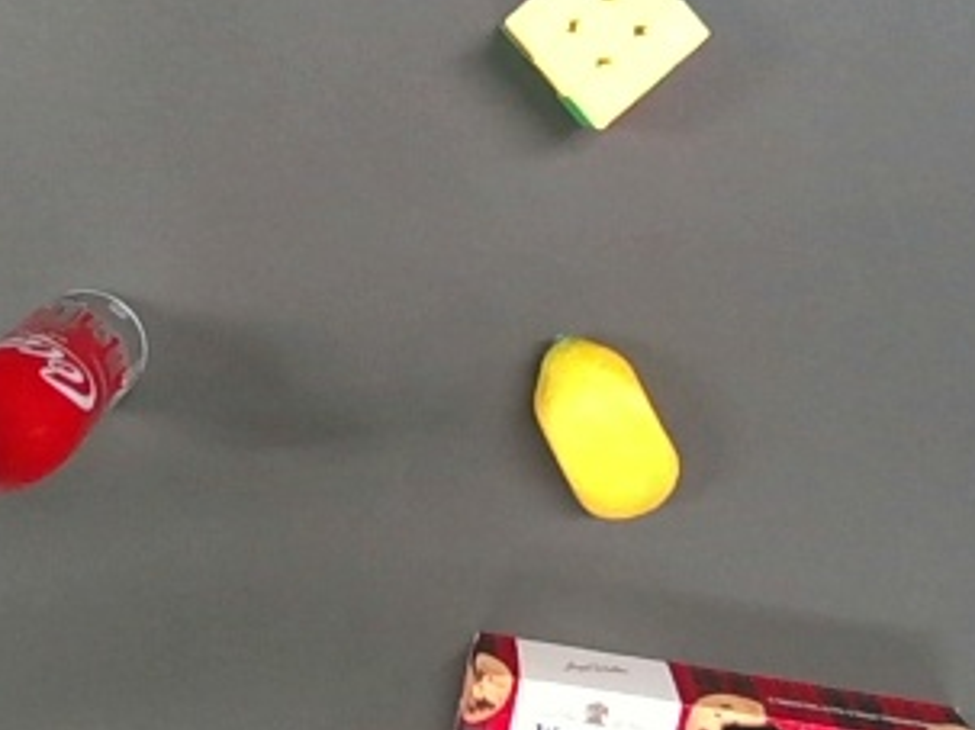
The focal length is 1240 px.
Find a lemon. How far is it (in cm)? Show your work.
Position in the image: (603, 429)
Opposite edges: (557, 339), (643, 512)
Apparent size = √((643 − 557)² + (512 − 339)²) = 193 px
True size ≈ 8.2 cm
Distance from the camera = focal length × true size ÷ apparent size = 1240 × 8.2 ÷ 193 = 52.7 cm
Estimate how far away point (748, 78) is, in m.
0.53
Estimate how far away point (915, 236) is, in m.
0.54
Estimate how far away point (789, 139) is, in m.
0.54
